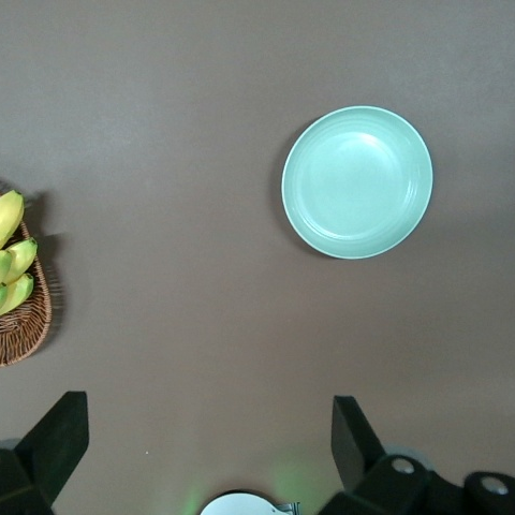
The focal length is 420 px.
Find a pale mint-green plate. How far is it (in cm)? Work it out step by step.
Pixel: (356, 179)
Edges: (357, 106), (357, 258)
Apparent size = 258 − 106 = 152 px
Actual size ≈ 19.8 cm
Depth = focal length × actual size / apparent size = 420 × 19.8 / 152 = 54.7 cm
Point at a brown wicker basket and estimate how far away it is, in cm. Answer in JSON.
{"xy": [3, 340], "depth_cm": 61.2}
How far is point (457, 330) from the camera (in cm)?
62.3
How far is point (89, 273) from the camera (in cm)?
60.0
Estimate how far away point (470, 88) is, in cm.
53.9
